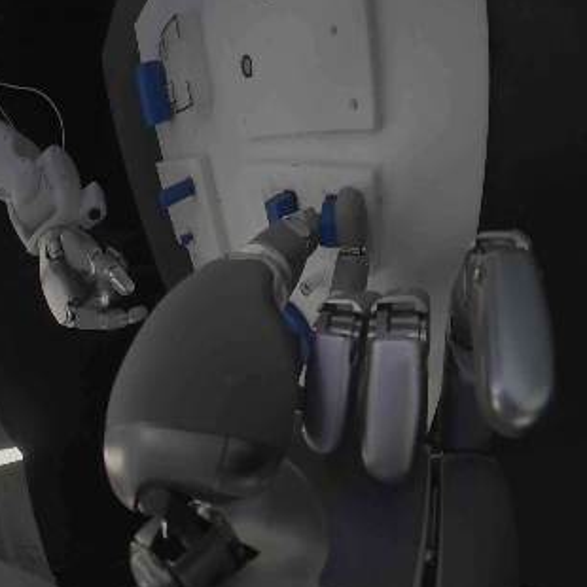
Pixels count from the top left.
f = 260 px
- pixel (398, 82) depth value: 3.6 in.
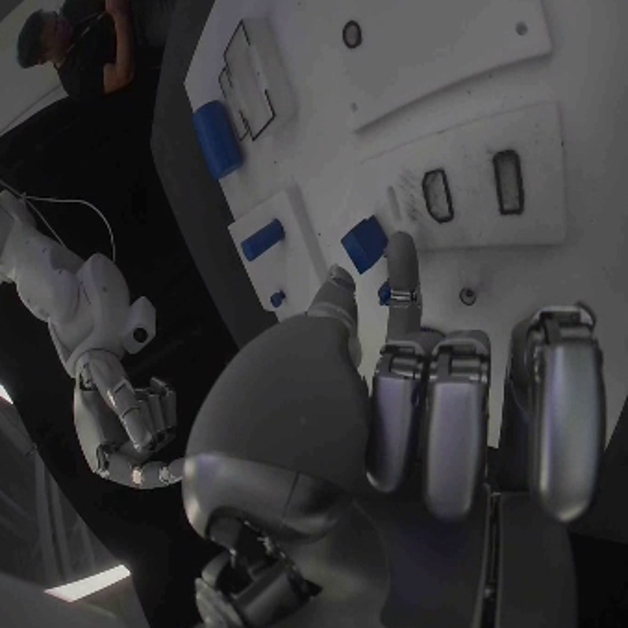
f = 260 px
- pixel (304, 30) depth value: 4.9 in.
